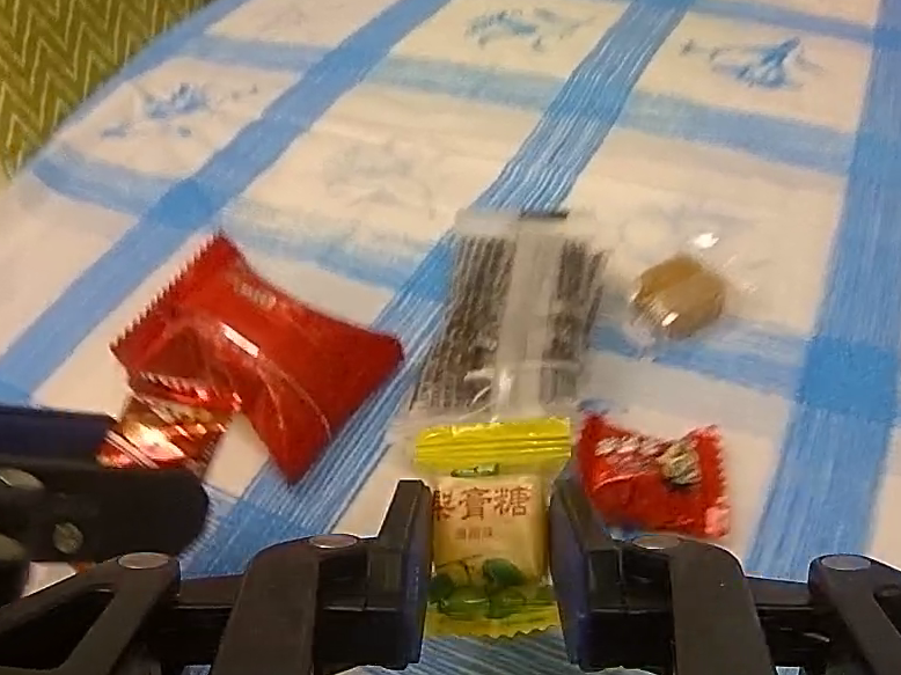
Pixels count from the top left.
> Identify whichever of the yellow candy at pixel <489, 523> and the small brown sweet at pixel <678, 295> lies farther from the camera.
the small brown sweet
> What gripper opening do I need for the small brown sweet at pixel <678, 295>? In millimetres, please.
30 millimetres
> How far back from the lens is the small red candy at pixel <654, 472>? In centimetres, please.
19.2 centimetres
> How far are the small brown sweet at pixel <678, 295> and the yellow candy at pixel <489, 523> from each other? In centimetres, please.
12.6 centimetres
